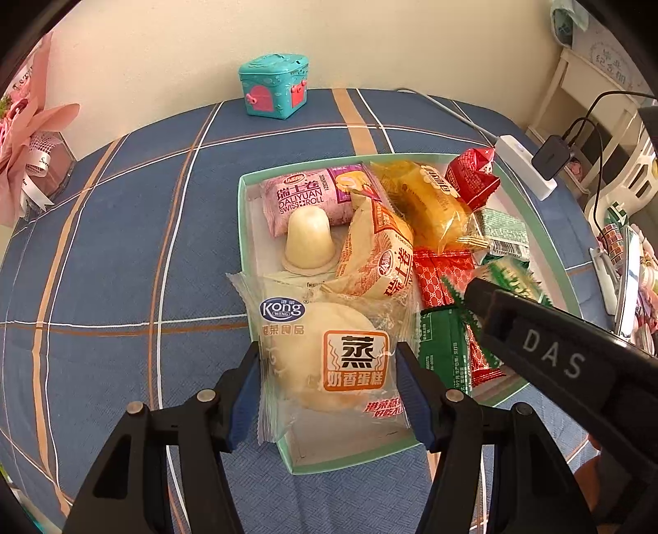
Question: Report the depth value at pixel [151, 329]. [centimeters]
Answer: Roughly 17.4 centimetres from the viewpoint.

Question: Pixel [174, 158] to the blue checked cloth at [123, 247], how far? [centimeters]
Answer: It comes to 13.7 centimetres.

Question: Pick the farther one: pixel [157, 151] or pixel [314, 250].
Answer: Pixel [157, 151] is further.

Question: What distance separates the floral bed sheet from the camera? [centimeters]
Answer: I don't see the floral bed sheet anywhere in the frame.

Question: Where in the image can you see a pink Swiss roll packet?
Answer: [306, 197]

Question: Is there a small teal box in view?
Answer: Yep

